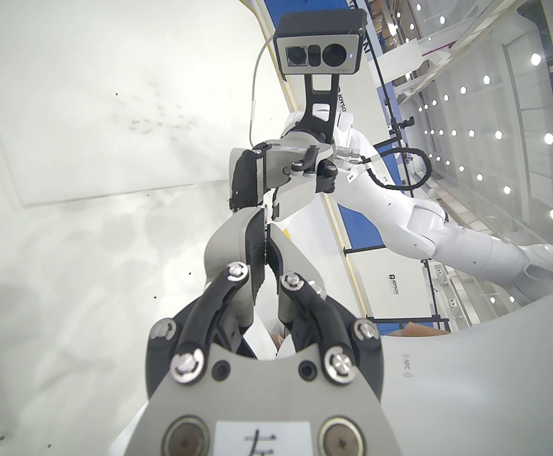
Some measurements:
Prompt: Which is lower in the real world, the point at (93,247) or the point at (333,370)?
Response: It's the point at (93,247).

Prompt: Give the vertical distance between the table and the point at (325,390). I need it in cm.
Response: It's 19.7 cm up.

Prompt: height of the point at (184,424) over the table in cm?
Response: It's 16.8 cm up.

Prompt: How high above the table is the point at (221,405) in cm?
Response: It's 17.4 cm up.

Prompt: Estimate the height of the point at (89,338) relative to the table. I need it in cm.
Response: Its height is 0.0 cm.

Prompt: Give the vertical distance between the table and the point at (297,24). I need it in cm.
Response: Its height is 18.3 cm.

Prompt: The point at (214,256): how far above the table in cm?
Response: Its height is 14.6 cm.

